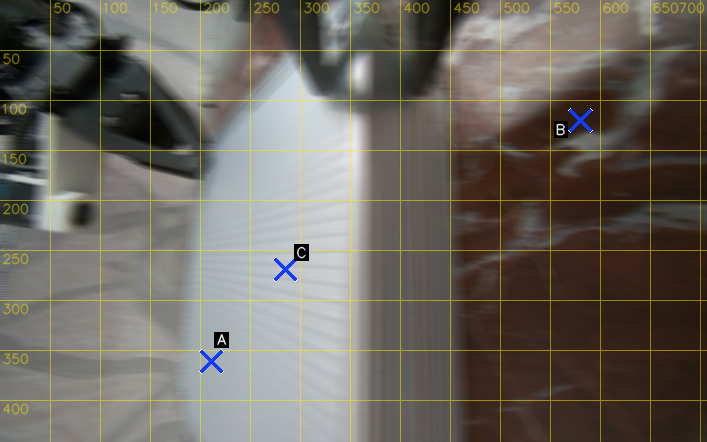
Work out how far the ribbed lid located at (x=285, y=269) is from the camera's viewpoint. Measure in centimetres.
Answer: 10.2 centimetres.
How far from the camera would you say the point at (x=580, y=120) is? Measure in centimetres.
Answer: 8.9 centimetres.
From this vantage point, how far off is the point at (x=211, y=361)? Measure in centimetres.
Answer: 16.0 centimetres.
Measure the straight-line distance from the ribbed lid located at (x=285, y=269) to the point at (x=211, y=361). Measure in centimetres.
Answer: 10.9 centimetres.
